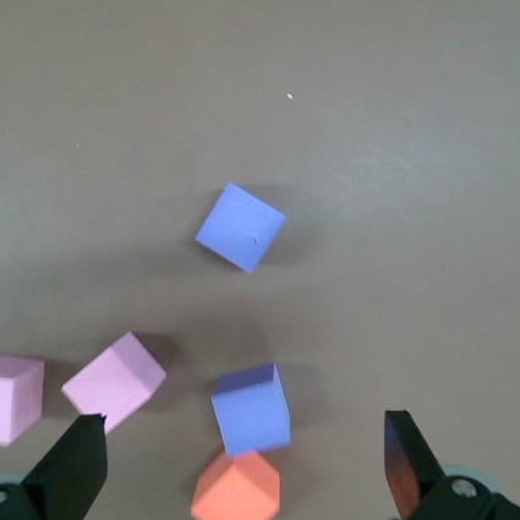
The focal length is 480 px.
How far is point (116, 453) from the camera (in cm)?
50.2
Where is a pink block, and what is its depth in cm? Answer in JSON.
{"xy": [122, 376], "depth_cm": 43.4}
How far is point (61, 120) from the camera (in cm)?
47.7
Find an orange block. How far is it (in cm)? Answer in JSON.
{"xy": [237, 492], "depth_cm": 43.9}
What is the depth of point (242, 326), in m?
0.49
